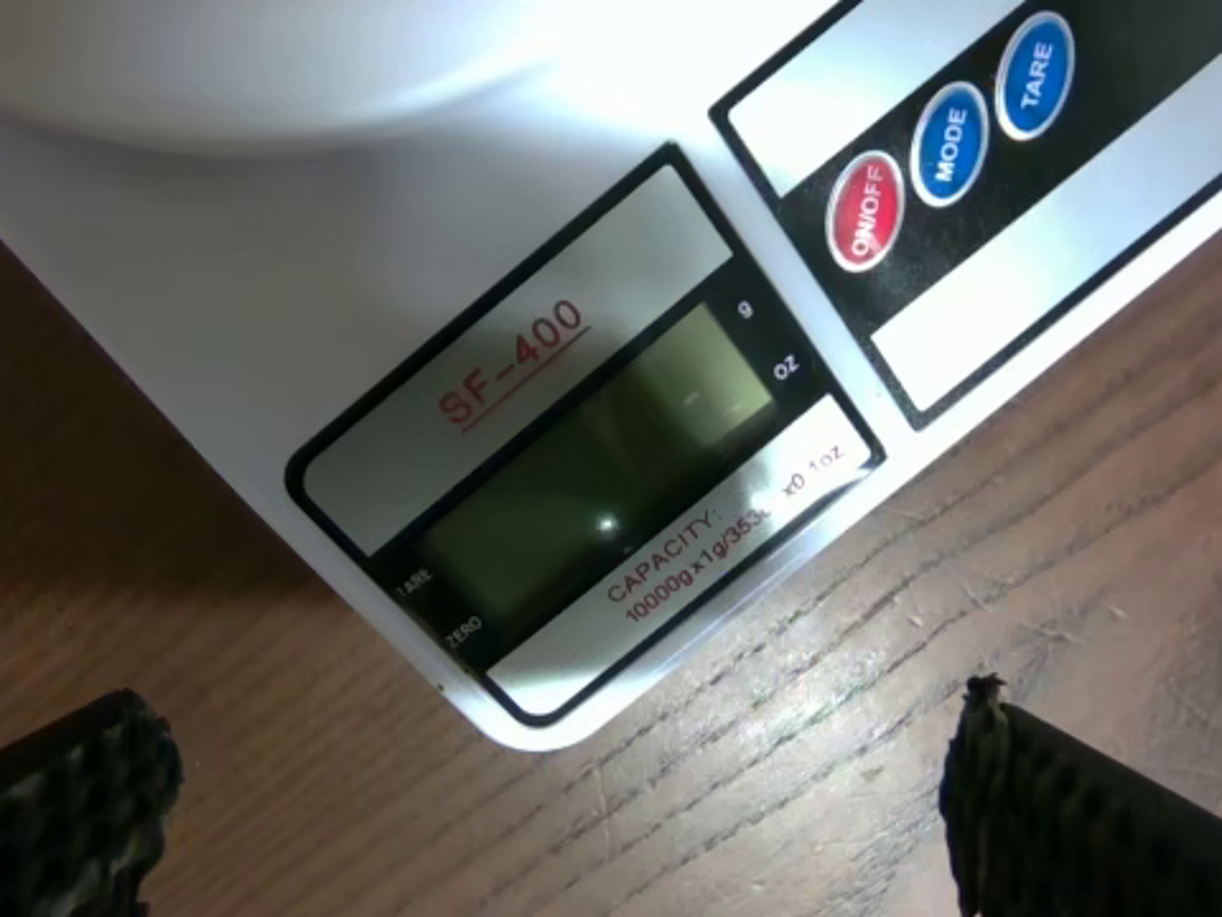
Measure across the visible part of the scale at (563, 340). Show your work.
True span ≈ 9.5 cm
Edge pixels: (540, 62), (540, 747)
Apparent span = 747 - 62 = 685 px
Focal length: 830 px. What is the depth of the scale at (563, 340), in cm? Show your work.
Distance = focal length * true span / apparent span = 830 * 9.5 / 685 = 11.5 cm
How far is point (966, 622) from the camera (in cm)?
14.6
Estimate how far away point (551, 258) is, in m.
0.107
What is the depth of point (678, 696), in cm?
14.4
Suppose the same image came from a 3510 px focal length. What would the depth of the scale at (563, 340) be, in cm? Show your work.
Distance = focal length * true span / apparent span = 3510 * 9.5 / 685 = 48.7 cm
